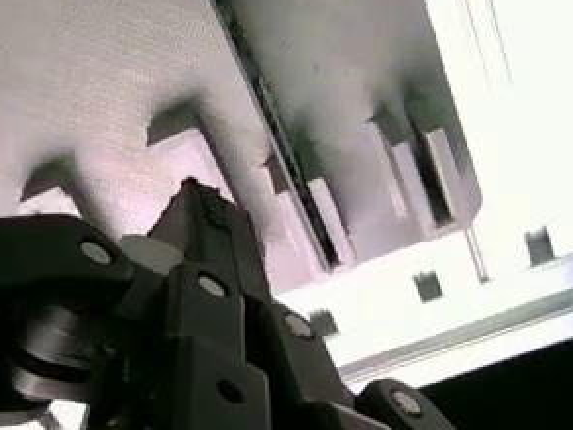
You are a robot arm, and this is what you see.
camera distance: point 128,301 less than point 422,63?
yep

Depth of point 171,163 from the viewer?
I'd estimate 24.1cm.

Point 10,376 — depth?
Somewhere near 10.6cm.

Depth of point 95,138 from the viewer?
Maybe 24.4cm.

What is the distance between the camera and point 450,240?
The camera is 28.3cm from point 450,240.

depth from camera for point 475,16
I'd estimate 24.8cm.

